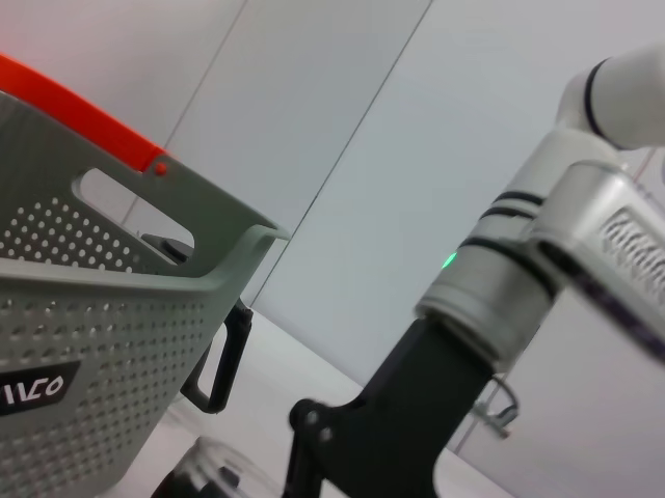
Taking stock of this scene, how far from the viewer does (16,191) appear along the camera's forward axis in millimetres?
471

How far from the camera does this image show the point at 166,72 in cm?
102.4

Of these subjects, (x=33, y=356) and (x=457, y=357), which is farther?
(x=457, y=357)

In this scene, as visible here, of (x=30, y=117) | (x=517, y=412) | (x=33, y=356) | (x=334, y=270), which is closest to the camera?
(x=33, y=356)

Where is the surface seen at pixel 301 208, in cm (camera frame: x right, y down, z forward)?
(-3.9, -7.4, 102.4)

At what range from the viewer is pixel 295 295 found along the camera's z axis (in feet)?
3.331

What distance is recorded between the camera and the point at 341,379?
0.917 metres

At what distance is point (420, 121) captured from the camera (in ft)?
3.201

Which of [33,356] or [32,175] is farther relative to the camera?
[32,175]

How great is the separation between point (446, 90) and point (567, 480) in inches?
22.80

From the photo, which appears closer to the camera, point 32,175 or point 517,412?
point 32,175

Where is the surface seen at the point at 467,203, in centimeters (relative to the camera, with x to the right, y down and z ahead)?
(20.8, -7.4, 93.5)

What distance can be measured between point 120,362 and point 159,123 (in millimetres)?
821

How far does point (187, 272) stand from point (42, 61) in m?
0.630

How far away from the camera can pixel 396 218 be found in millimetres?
971

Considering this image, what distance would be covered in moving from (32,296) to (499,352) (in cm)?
23.3

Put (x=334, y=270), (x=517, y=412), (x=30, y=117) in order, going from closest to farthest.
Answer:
(x=30, y=117)
(x=517, y=412)
(x=334, y=270)

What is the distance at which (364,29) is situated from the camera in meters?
1.017

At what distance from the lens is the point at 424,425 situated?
1.095 feet

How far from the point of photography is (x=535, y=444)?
2.832 ft

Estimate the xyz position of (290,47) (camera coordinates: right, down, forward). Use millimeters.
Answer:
(-59, -344, 1058)

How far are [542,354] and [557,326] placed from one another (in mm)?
43

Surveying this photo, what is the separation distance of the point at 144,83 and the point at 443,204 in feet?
1.660
